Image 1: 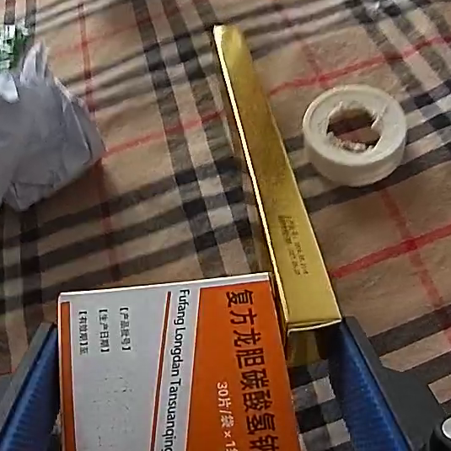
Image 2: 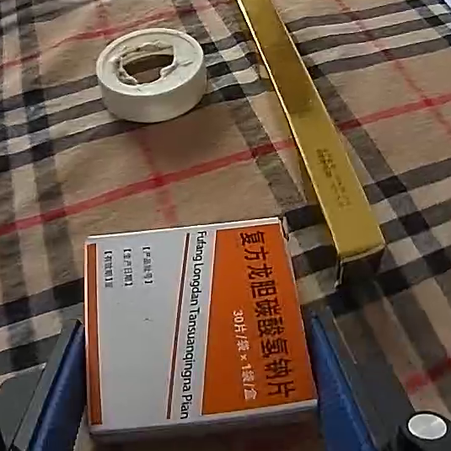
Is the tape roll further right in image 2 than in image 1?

no

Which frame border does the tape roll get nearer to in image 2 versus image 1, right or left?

left

